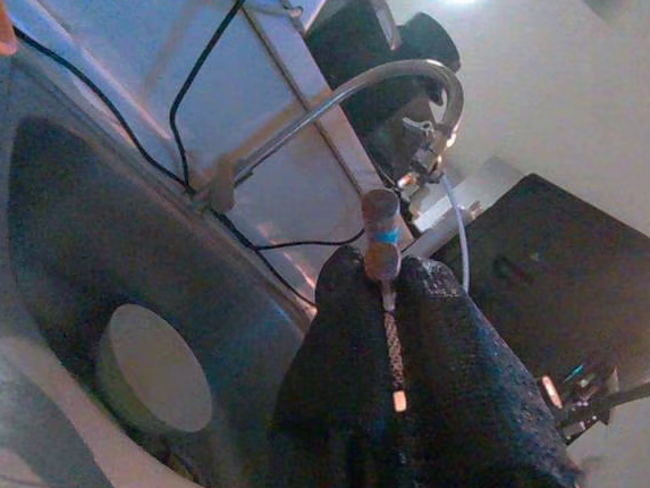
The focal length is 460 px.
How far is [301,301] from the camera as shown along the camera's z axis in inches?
31.03

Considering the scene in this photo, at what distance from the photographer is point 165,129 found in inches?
21.21

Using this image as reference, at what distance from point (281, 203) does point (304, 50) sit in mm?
227

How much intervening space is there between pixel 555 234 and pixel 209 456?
0.57 meters

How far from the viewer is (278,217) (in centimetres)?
69.6

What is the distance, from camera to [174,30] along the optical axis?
48.1cm

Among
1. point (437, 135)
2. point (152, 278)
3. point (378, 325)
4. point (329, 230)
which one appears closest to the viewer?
point (378, 325)

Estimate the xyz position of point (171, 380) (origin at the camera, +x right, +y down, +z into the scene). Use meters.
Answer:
(-0.173, 0.154, 0.518)

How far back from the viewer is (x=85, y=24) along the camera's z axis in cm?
44.7

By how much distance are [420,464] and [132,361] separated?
0.47 m

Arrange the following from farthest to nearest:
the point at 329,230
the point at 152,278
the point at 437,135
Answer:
the point at 329,230, the point at 152,278, the point at 437,135

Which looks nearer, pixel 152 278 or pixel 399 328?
pixel 399 328

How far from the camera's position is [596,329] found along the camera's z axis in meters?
0.60

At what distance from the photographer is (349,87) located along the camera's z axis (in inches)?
21.94

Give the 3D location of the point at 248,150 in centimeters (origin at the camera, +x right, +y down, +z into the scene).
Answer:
(-10.1, -12.3, 60.2)

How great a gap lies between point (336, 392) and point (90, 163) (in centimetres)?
43.0

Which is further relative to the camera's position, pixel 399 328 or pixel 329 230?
pixel 329 230

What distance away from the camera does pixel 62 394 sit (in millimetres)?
172

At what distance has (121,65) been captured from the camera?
483 mm

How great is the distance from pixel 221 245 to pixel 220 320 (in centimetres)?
10.3

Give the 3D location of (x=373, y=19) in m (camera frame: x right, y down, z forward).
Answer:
(0.073, -0.340, 0.681)

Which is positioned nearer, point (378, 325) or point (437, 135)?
point (378, 325)

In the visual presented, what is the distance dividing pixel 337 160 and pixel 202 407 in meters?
0.38
